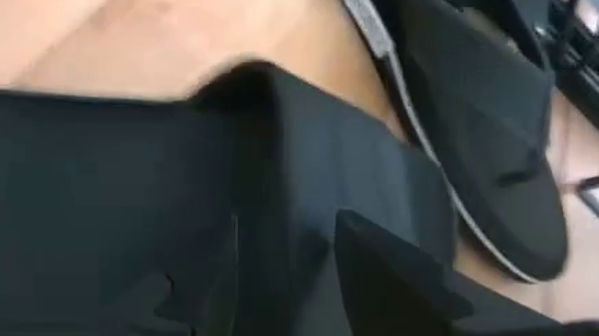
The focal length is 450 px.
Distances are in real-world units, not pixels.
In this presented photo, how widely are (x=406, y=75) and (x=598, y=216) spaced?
20.6cm

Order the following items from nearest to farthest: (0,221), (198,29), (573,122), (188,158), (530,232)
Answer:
(0,221) < (188,158) < (198,29) < (530,232) < (573,122)

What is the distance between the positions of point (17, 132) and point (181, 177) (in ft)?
0.165

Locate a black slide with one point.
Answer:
[20, 215]

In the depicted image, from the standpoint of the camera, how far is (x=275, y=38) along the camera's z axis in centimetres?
21.3

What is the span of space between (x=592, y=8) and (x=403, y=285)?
1.498ft

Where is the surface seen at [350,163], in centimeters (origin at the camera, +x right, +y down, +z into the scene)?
(1.5, -0.1, 13.9)

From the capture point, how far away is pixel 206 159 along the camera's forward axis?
147 mm

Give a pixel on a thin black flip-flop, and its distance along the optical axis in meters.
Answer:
(475, 104), 0.220 meters

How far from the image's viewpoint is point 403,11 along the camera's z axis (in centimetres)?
23.1

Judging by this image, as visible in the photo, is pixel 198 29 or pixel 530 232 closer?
pixel 198 29

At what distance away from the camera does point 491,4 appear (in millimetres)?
284

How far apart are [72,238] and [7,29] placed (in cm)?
7.7

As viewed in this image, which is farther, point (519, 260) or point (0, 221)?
point (519, 260)

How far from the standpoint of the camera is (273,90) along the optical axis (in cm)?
12.4

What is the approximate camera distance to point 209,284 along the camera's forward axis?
0.223 ft

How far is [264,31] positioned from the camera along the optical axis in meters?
0.210

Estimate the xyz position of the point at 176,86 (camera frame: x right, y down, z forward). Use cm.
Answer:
(-4.9, -3.2, 17.2)

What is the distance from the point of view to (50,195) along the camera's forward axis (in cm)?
12.3
